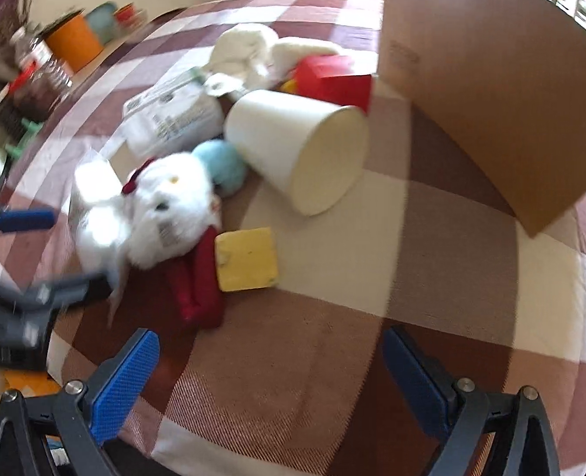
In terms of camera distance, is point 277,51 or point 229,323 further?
point 277,51

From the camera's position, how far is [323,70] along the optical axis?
182 mm

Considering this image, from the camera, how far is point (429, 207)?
0.626 feet

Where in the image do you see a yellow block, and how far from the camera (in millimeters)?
(246, 259), 152 millimeters

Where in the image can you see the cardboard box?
(497, 103)

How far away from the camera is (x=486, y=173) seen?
0.181m

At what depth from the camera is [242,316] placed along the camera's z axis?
16.4 cm

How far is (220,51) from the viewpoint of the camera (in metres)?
0.220

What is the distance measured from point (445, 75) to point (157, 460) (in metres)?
0.363

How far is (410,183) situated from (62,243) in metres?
0.332

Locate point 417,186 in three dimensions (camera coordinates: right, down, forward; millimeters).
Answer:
(101, -42, 200)

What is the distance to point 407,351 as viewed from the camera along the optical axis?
90 mm

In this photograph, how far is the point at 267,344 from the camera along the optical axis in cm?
15.6

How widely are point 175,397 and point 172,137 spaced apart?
0.632 feet

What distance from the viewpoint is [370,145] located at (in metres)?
0.220

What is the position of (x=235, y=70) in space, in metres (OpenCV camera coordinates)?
(-0.053, -0.166, 0.224)

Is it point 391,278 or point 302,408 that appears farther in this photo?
point 391,278

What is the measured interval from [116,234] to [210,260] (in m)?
0.063

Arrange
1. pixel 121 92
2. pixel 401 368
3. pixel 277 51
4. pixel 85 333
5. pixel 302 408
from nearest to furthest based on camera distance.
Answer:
pixel 401 368 < pixel 302 408 < pixel 85 333 < pixel 277 51 < pixel 121 92
